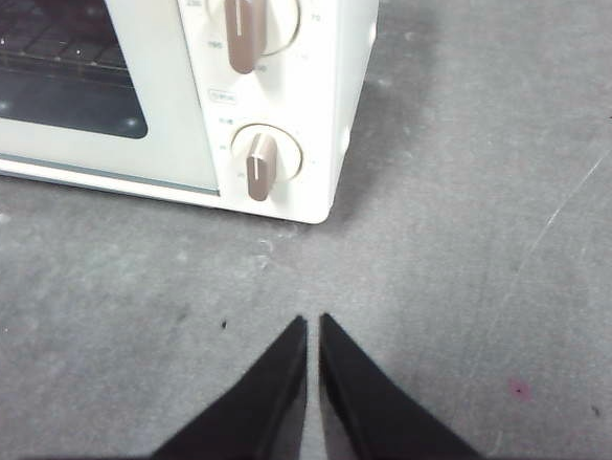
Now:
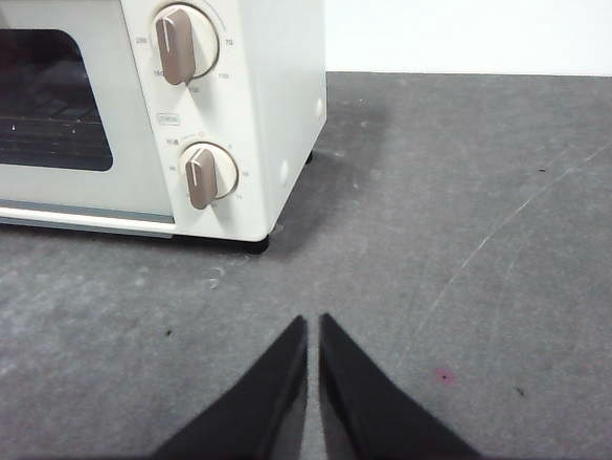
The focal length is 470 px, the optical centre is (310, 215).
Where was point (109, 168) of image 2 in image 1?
[143, 136]
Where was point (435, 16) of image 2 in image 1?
out of view
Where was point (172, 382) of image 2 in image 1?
hidden
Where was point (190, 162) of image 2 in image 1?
[253, 157]
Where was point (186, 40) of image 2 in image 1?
[260, 15]
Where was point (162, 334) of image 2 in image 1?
[217, 327]
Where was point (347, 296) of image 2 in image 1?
[410, 284]
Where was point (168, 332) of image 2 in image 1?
[223, 324]
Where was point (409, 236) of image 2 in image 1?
[472, 205]
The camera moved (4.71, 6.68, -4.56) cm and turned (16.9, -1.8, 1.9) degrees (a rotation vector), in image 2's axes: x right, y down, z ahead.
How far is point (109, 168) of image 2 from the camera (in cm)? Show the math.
Match in image 1: (143, 136)
Lens distortion: small
With the camera's turn undone = (143, 136) rotated by (-16.9, 1.8, -1.9) degrees = (160, 281)
Parallax in y = 281 − 168 = 113 px
Pixels from centre = 281 − 215 = 66 px
Depth = (focal length × move down − pixels from centre × move ahead) / parallax = (470 × 6.68 − 66 × (-4.56)) / 113 = (3139.6 − (-300.96)) / 113 = 3440.56 / 113 = 30.4 cm
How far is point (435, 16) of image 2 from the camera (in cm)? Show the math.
Match in image 1: out of view, so can't triangulate
Depth ≈ 63.3 cm
